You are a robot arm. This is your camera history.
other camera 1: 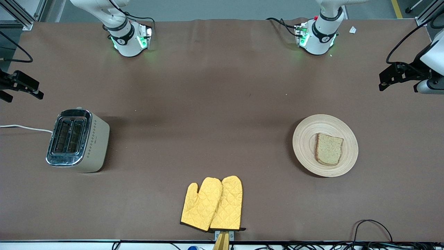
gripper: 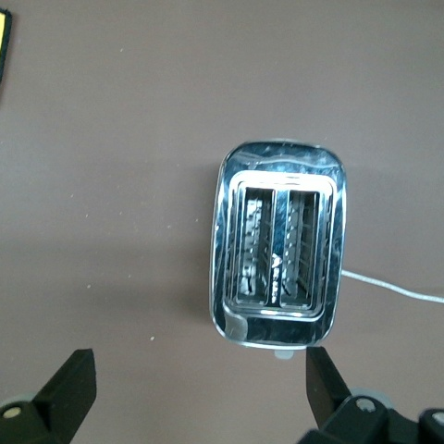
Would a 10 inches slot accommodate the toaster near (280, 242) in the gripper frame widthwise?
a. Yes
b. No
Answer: a
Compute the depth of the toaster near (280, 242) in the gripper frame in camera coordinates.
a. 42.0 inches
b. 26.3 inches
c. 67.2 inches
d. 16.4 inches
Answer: d
